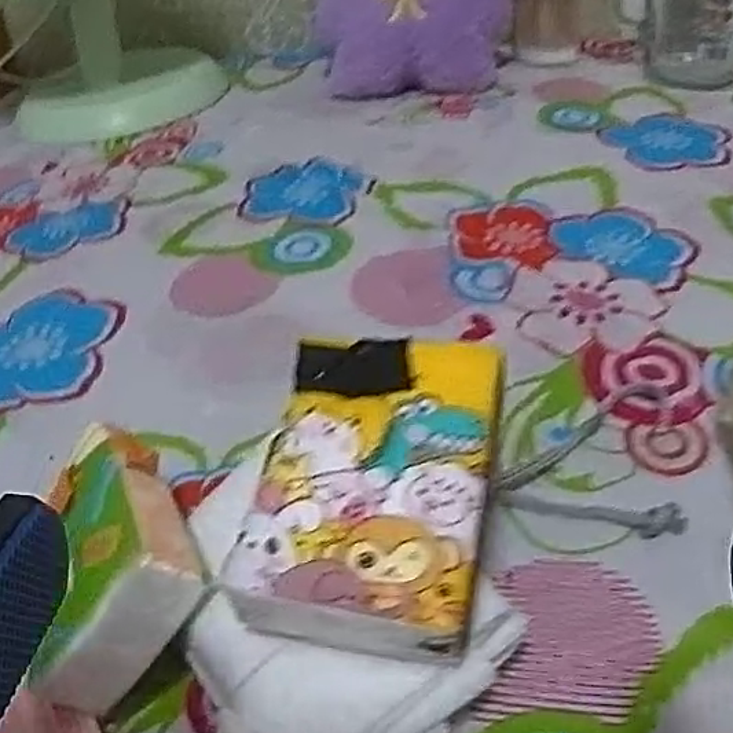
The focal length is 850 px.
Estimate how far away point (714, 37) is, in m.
0.564
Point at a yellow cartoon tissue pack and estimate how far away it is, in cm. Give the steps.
Pixel: (362, 527)
Edges: (263, 473), (485, 507)
Size in pixels = sqrt((485 - 263)^2 + (507 - 473)^2) = 225 px
Real size: about 5.0 cm
Depth = focal length * real size / size in pixels = 850 * 5.0 / 225 = 18.9 cm
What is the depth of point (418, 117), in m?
0.568
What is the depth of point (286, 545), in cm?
17.6
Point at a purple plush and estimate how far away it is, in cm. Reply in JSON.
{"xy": [416, 11], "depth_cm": 57.8}
